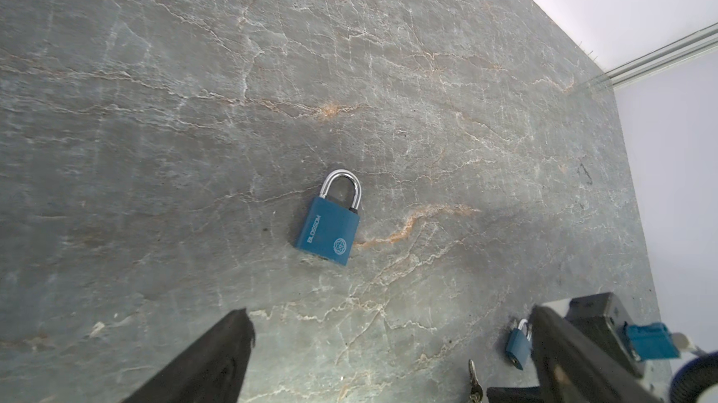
In the left-right direction, the silver shackle at [336, 173] is displaced from the claw by 3.4 centimeters to the left.
For the fingers to line up with the padlock at [330, 223], the hand should shift 3.5 centimeters to the left.
The camera is separated from the silver shackle at [336, 173] by 21.1 centimeters.
In the pointing direction, the distance still to close between the jaws and the padlock at [330, 223] is 9.5 centimeters.
